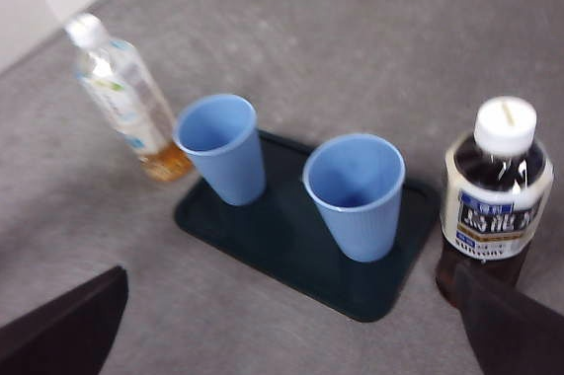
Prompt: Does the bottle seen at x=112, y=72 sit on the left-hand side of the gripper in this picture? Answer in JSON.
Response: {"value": true}

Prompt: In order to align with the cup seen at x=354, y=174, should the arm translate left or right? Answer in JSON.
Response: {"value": "right"}

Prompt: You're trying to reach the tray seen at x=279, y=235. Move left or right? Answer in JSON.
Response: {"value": "left"}

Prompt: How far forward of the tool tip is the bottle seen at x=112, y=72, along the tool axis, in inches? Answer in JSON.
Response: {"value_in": 13.2}

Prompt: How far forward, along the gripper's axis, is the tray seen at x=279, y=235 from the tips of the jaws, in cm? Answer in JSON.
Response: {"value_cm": 30.8}

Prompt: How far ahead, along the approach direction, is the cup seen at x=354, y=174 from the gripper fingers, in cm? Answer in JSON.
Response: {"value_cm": 28.7}

